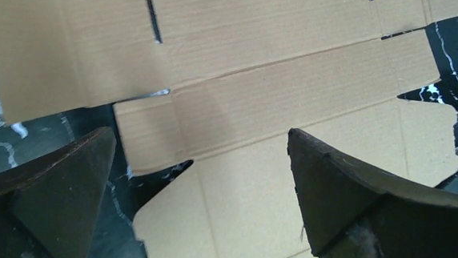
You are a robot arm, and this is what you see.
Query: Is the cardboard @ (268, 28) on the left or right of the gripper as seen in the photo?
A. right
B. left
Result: A
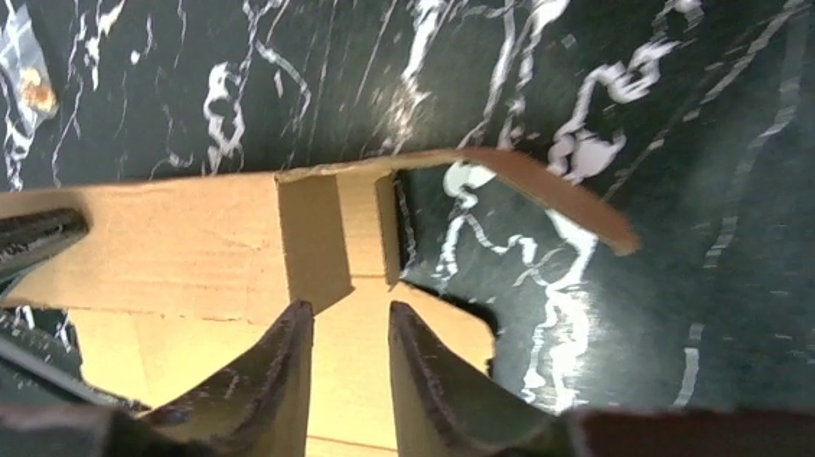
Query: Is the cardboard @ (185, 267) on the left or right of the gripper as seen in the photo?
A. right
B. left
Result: B
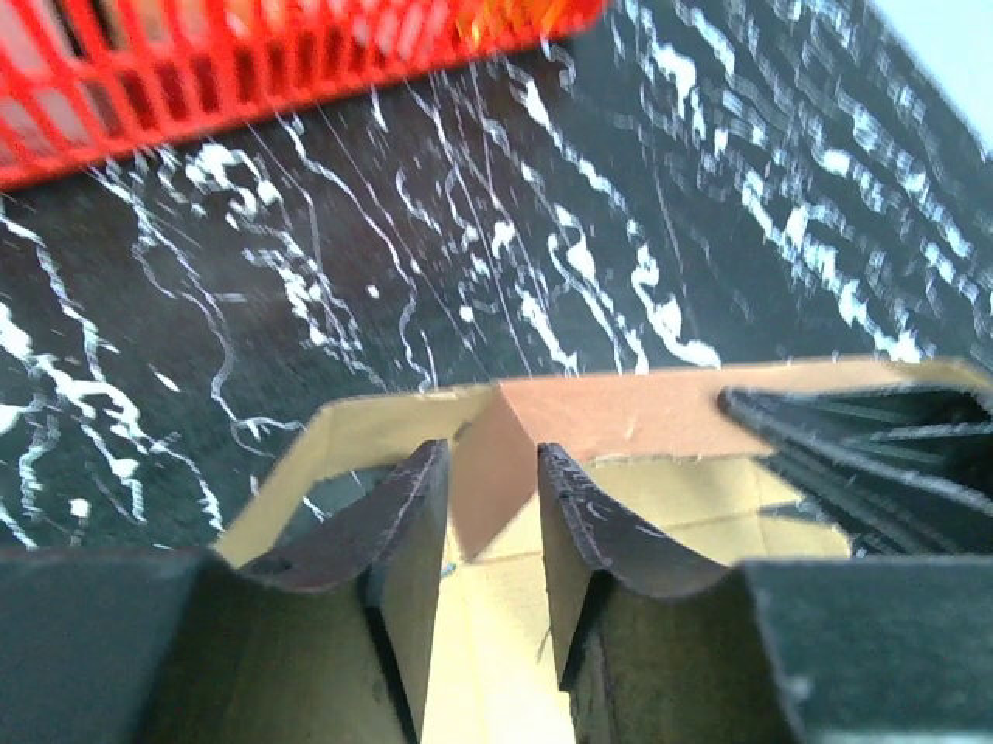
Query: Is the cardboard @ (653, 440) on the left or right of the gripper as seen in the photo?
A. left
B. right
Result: B
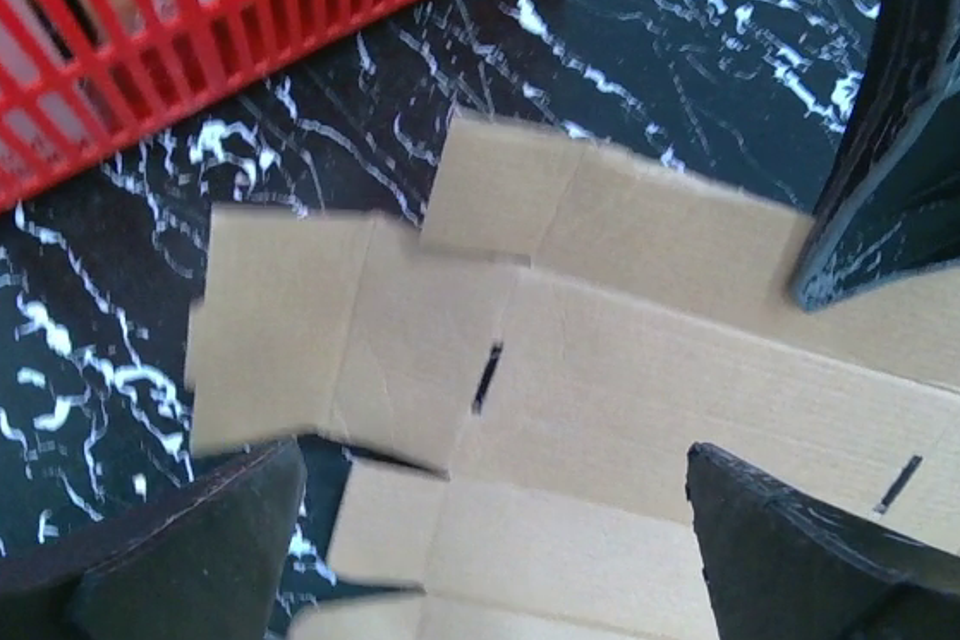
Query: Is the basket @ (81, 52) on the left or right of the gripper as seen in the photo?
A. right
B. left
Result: B
